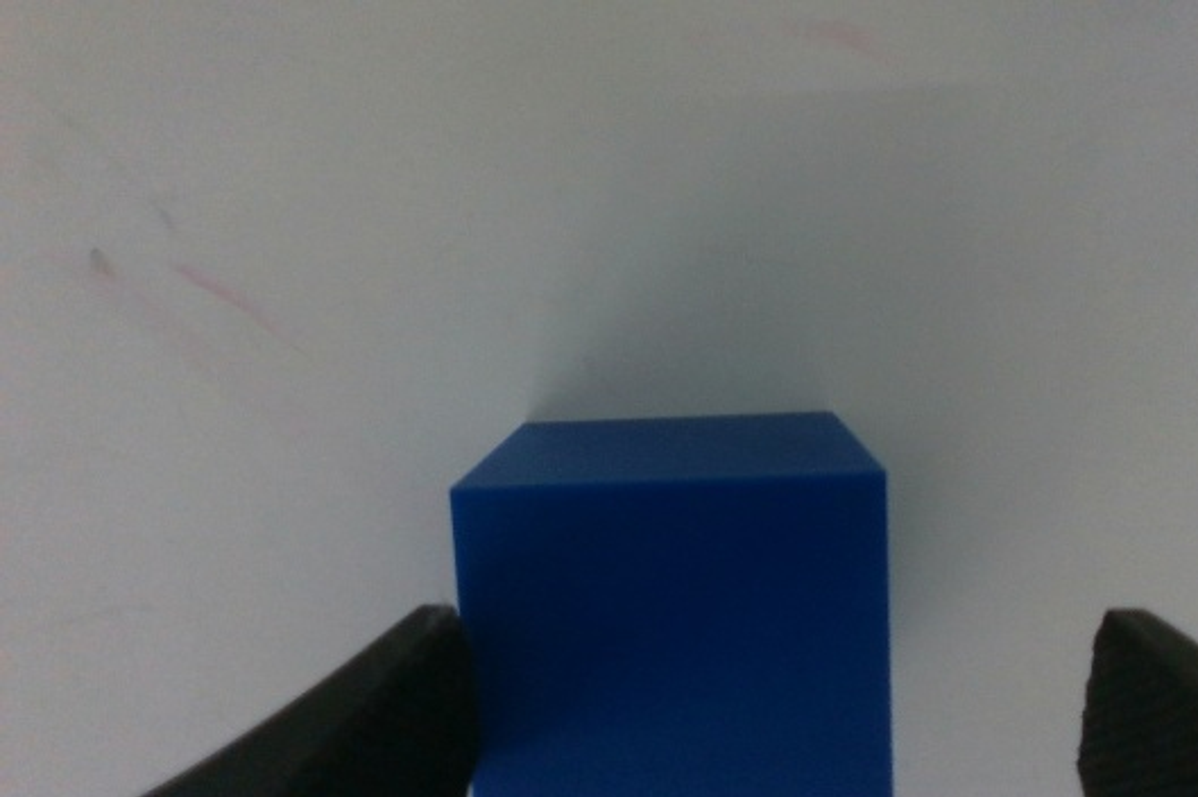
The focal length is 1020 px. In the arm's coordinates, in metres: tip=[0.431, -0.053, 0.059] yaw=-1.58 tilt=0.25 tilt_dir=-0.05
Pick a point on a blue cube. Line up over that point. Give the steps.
Blue cube: pixel (671, 540)
Going straight down, the gripper lands at: (780, 666)
Error right in the picture ≈ -0.013 m
Error up in the picture ≈ 0.015 m
Picture right, in the arm's axes = (cos(yaw), sin(yaw)) = (cos(-1.58), sin(-1.58)) = (-0.009, -1.000)
Picture up, in the arm's axes = (-sin(yaw), cos(yaw)) = (1.000, -0.009)
Move = error right × picture right + error up × picture up = -0.013 × (-0.009, -1.000) + 0.015 × (1.000, -0.009) = (0.015, 0.013) m
Goal = tip + move = (0.431, -0.053) + (0.015, 0.013) = (0.446, -0.040) m
Distance to move = √(0.015² + 0.013²) = 0.01985 m
Lined up to begin with (within 0.02 m)? 0.01985 < 0.02, so yes
